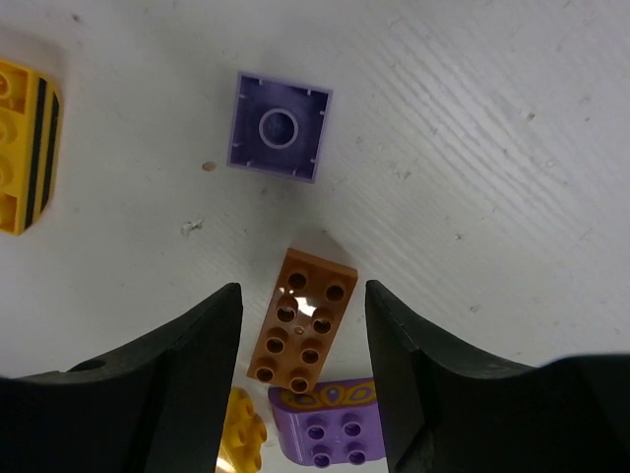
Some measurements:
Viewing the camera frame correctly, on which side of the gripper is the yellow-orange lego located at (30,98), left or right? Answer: left
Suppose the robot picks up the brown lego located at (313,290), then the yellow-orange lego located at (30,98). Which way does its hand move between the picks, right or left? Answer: left
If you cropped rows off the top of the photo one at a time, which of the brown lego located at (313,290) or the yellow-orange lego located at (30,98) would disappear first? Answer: the yellow-orange lego
